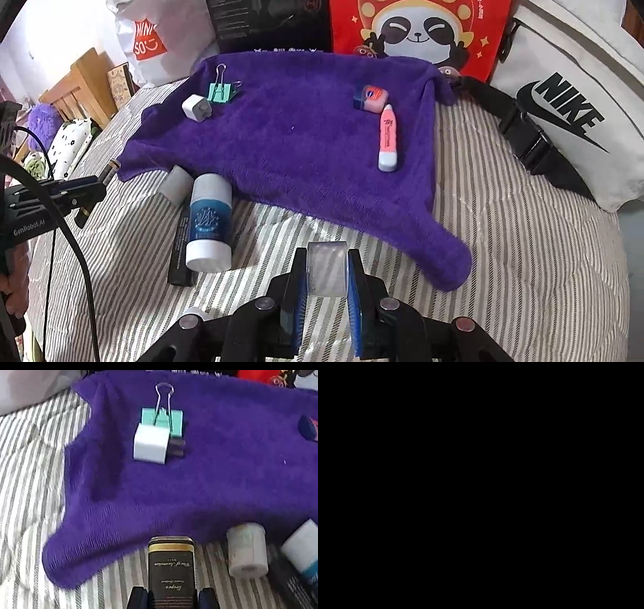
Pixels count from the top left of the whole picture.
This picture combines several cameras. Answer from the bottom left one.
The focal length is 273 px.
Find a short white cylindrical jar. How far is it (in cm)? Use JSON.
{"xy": [246, 551], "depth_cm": 18.0}
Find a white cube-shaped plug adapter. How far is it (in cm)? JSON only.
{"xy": [151, 444], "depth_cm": 22.4}
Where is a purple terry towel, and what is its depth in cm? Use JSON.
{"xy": [221, 466], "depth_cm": 25.3}
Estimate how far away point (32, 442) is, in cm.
25.1
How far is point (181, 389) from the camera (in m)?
0.296
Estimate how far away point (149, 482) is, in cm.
23.0
